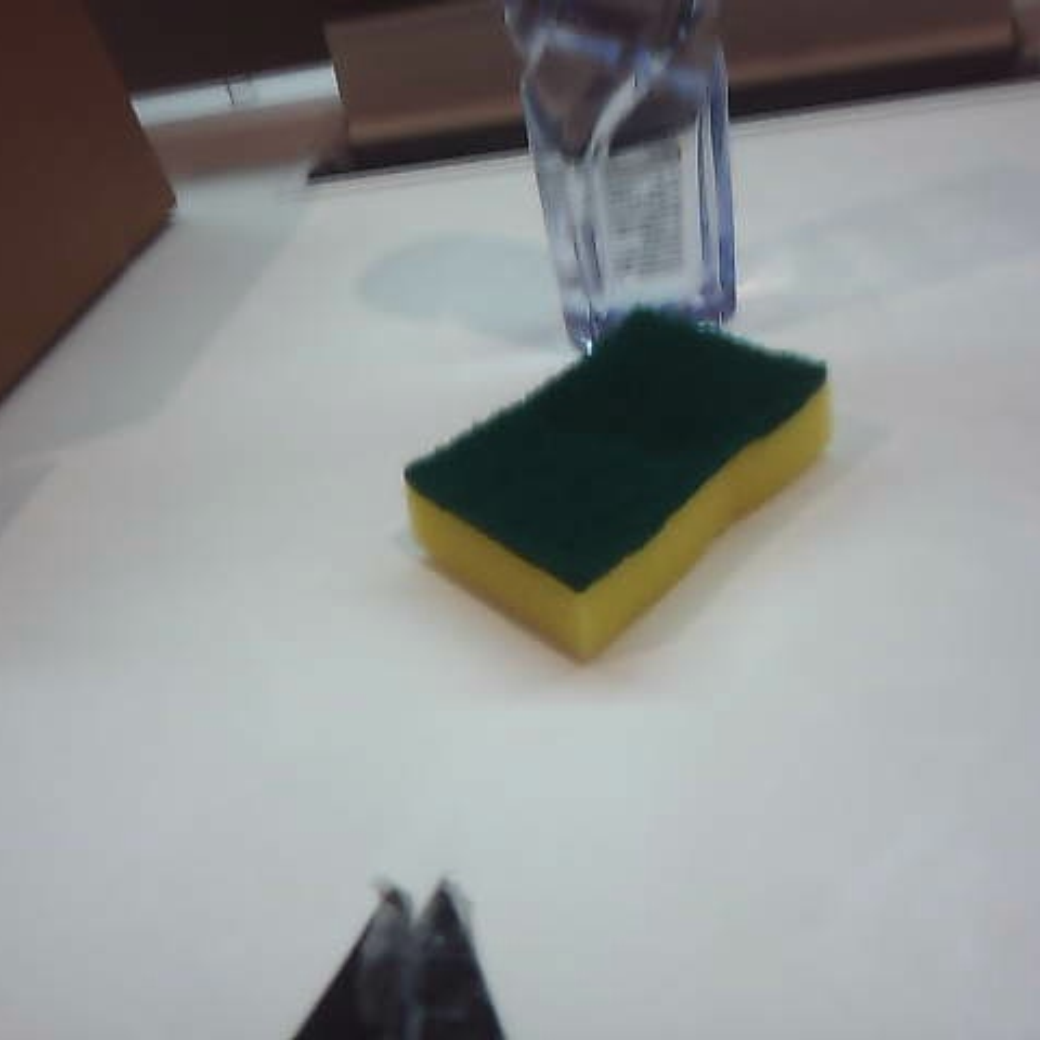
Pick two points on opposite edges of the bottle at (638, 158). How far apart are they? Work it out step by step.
Physical span ~ 5.9 cm
Endpoints: (538, 178), (726, 142)
Span in pixels = sqrt((726 - 538)**2 + (178 - 142)**2) = 191 px
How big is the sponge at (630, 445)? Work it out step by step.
Physical span ~ 10.7 cm
Endpoints: (471, 587), (747, 342)
Span in pixels = sqrt((747 - 471)**2 + (587 - 342)**2) = 369 px
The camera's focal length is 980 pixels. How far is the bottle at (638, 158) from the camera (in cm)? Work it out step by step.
Depth = focal length * physical span / span in pixels = 980 * 5.9 / 191 = 30.3 cm
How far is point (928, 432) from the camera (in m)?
0.29
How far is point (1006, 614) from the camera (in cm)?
23.3
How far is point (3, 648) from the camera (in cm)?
29.2
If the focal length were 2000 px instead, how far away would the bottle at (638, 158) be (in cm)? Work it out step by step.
Depth = focal length * physical span / span in pixels = 2000 * 5.9 / 191 = 61.8 cm
